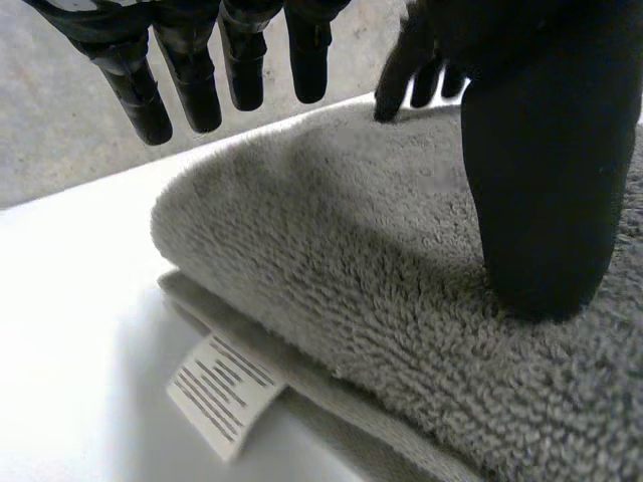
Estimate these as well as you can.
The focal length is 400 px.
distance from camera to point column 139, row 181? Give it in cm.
50.1 cm.
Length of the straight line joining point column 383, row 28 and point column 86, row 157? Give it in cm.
~57.0 cm
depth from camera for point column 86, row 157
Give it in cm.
Estimated at 52.9 cm.
